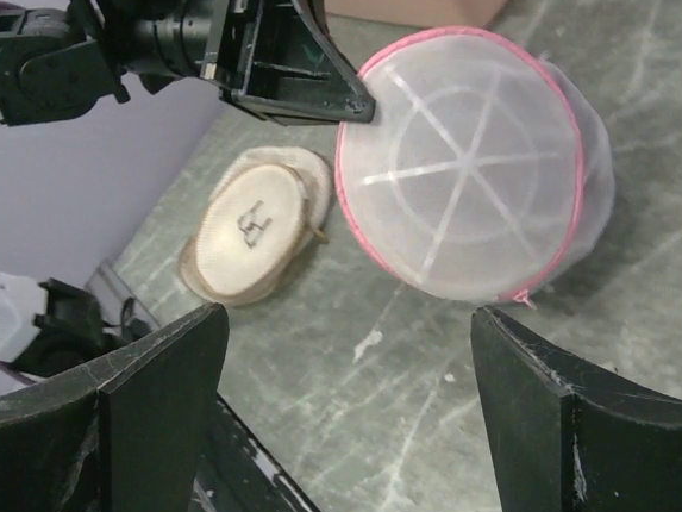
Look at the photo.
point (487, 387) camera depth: 12.5 cm
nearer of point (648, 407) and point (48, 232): point (648, 407)
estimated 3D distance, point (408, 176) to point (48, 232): 64.2 cm
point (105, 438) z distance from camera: 8.3 cm
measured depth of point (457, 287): 30.3 cm
